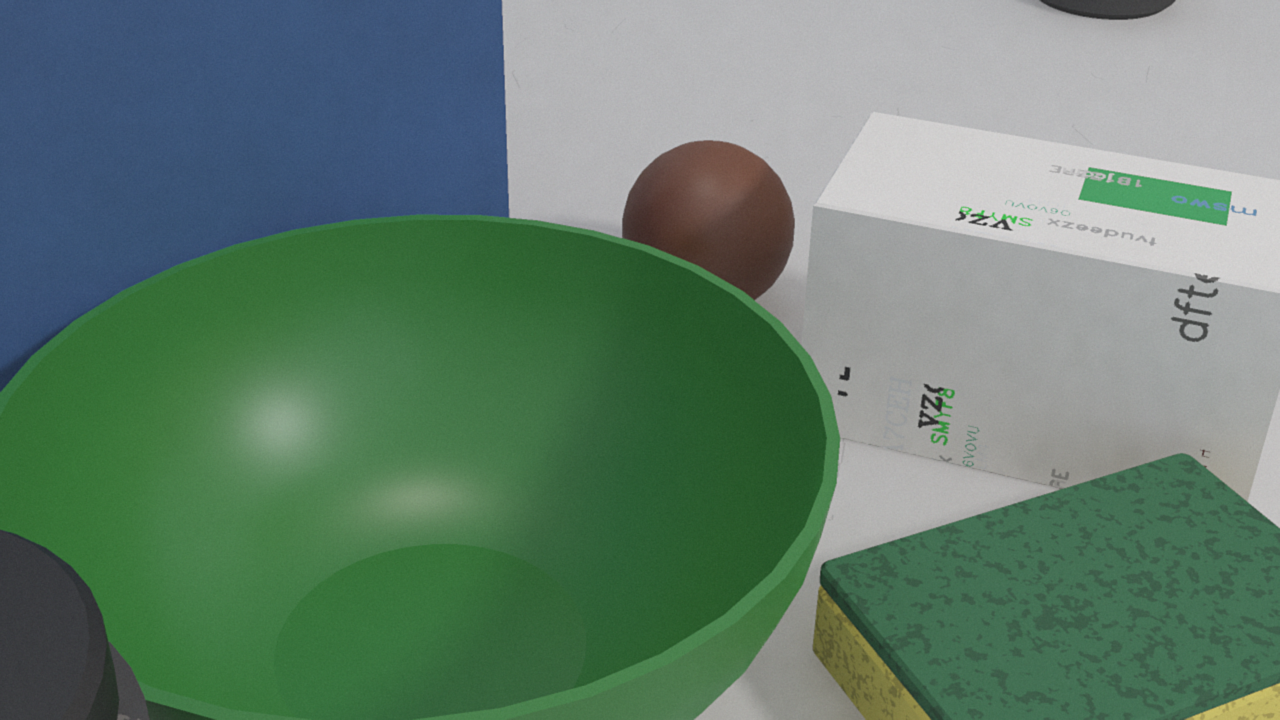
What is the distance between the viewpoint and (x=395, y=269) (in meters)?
0.438

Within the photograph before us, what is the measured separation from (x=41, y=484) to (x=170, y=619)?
4.5 centimetres

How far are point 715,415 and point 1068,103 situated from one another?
0.336m

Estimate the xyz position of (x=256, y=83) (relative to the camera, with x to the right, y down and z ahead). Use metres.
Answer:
(-0.098, -0.070, 0.407)

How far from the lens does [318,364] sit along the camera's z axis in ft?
1.433

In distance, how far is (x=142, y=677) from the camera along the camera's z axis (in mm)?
362

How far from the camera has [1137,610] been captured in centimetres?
37.2

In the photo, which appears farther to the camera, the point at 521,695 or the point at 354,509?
the point at 354,509

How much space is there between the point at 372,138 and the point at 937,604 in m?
0.197

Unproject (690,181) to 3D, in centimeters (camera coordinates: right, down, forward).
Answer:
(1.6, -5.6, 50.0)

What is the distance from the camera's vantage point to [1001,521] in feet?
1.309

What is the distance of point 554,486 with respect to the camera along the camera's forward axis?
0.434 metres

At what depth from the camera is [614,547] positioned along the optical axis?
1.375 feet

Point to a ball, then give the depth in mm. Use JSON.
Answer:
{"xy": [714, 213], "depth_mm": 497}

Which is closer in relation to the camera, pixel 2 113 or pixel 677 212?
pixel 2 113

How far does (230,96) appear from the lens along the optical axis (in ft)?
1.323

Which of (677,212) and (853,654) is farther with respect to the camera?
(677,212)
